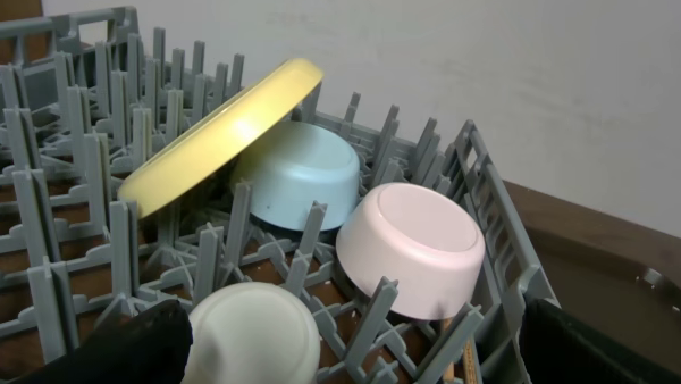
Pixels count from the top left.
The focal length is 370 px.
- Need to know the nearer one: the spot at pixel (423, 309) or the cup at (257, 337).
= cup at (257, 337)
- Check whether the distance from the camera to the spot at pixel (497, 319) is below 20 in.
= yep
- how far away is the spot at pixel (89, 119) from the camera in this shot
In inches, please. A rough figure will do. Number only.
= 12
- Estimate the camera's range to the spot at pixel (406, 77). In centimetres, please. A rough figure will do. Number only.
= 56
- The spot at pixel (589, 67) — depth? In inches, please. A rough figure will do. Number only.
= 20
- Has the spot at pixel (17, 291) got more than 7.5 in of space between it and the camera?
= yep
